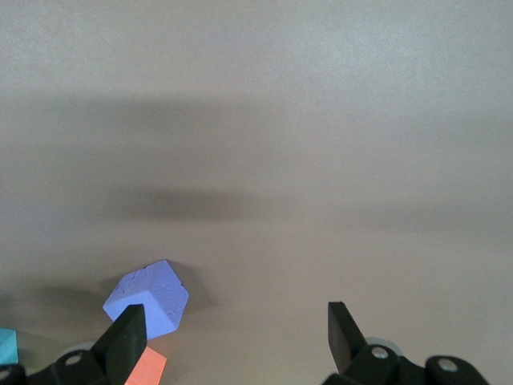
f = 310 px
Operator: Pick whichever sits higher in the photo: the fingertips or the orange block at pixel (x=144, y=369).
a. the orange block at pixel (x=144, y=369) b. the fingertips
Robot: b
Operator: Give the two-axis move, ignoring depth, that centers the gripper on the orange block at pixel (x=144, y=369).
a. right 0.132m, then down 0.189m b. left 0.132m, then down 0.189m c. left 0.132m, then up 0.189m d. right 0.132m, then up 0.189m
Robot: b
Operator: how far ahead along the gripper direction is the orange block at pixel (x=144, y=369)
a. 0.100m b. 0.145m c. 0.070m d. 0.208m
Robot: d
